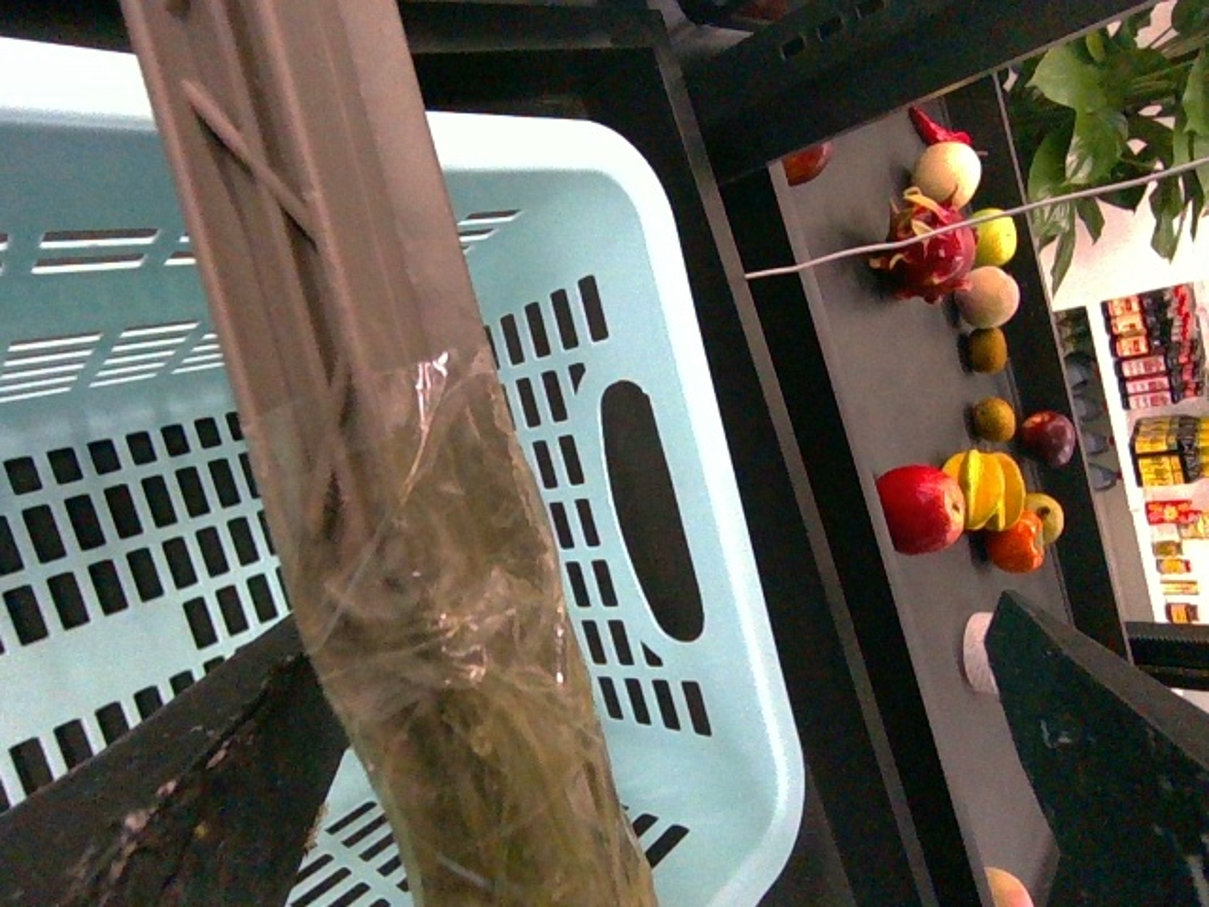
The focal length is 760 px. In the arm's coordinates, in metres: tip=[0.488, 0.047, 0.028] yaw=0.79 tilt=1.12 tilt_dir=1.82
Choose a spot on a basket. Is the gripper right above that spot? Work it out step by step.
Basket: at (140, 575)
Spot straight below the gripper: (47, 688)
Gap right in the image ≈ 0.020 m
Gap up in the image ≈ 0.047 m
Image right, in the arm's axes = (cos(yaw), sin(yaw)) = (cos(0.79), sin(0.79)) = (0.704, 0.710)
Image up, in the arm's axes = (-sin(yaw), cos(yaw)) = (-0.710, 0.704)
Move = gap right × image right + gap up × image up = 0.020 × (0.704, 0.710) + 0.047 × (-0.710, 0.704) = (-0.019, 0.047) m
Goal = tip + move = (0.488, 0.047) + (-0.019, 0.047) = (0.469, 0.094) m
Length of the move = √((-0.019)² + 0.047²) = 0.051 m
Lined up (within 0.02 m)? 0.051 ≥ 0.02, so no
